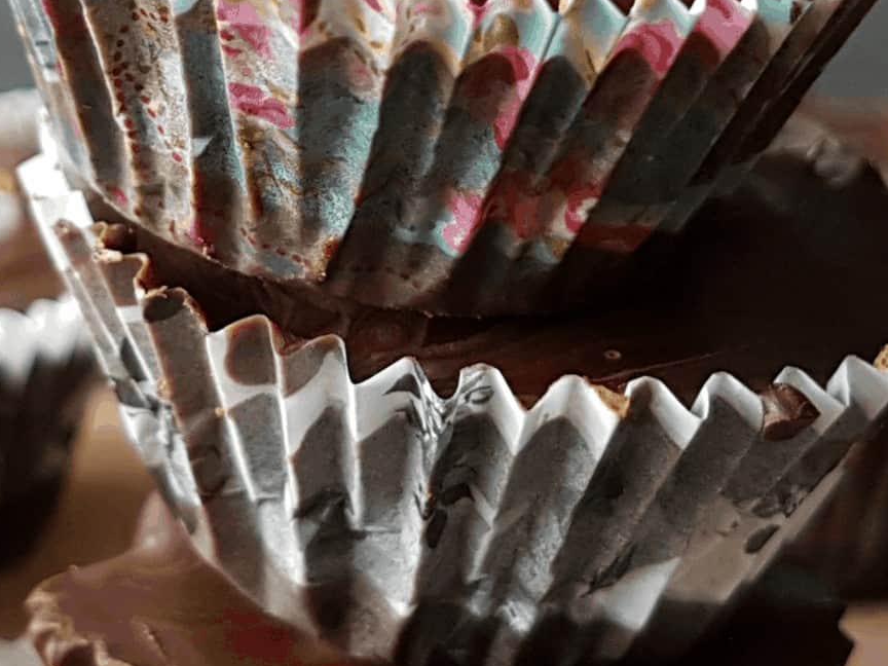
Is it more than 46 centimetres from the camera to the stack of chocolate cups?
No

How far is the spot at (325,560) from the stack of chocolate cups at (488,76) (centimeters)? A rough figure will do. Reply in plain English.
The distance of the spot at (325,560) from the stack of chocolate cups at (488,76) is about 4 centimetres.

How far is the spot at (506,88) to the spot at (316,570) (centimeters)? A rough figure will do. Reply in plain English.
A string stretched from the spot at (506,88) to the spot at (316,570) would measure 4 centimetres.

